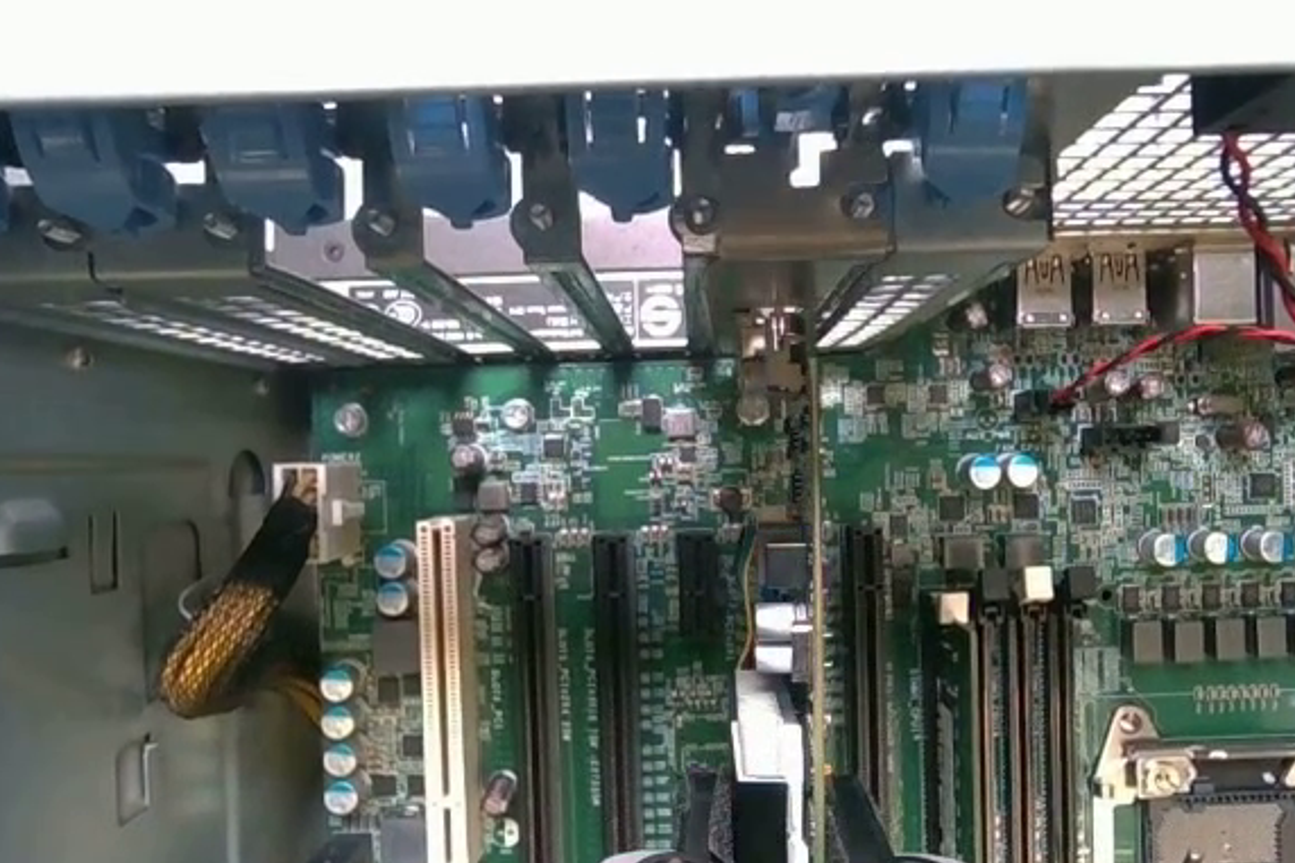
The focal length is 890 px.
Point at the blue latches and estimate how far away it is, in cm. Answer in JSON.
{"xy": [442, 148], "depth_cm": 10.0}
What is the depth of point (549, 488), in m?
0.222
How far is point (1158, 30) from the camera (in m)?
0.072
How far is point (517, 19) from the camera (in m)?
0.071
